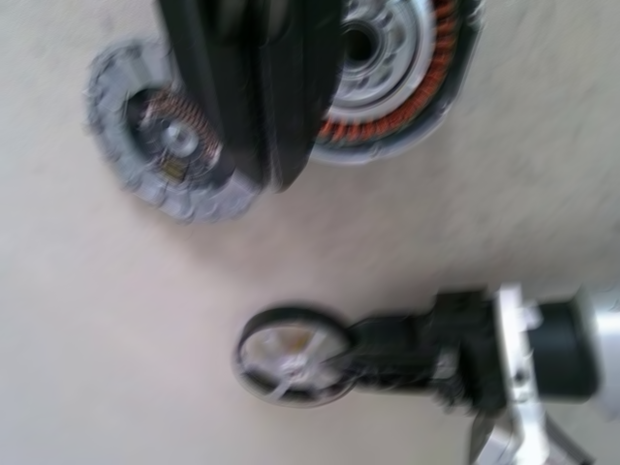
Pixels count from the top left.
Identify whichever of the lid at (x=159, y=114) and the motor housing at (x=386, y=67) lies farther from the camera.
The lid
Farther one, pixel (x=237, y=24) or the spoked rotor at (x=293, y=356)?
The spoked rotor at (x=293, y=356)
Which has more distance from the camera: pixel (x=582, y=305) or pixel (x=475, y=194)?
Pixel (x=475, y=194)
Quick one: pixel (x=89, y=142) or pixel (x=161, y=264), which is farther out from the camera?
Pixel (x=161, y=264)
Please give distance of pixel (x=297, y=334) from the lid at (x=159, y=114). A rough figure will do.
~0.16 metres
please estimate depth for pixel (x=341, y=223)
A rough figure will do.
~0.22 metres
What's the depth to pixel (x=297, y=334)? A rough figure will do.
~0.25 metres
